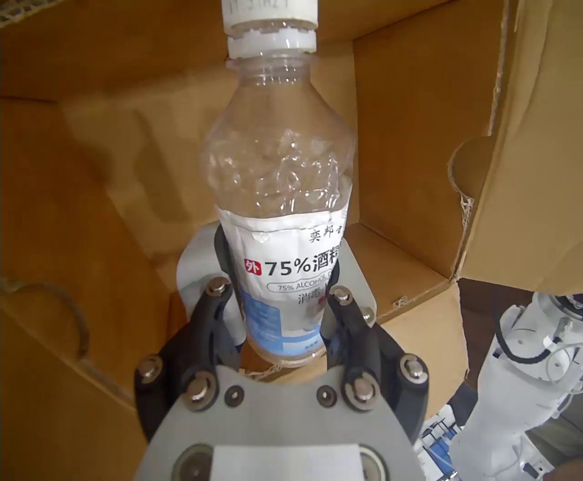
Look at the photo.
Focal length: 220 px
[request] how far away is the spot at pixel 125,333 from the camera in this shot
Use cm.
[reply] 15.9 cm
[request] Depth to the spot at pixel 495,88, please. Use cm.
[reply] 13.2 cm
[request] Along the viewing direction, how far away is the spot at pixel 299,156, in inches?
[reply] 2.8 in
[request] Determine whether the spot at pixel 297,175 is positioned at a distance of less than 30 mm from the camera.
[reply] no
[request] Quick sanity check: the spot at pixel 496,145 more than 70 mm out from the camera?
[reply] yes
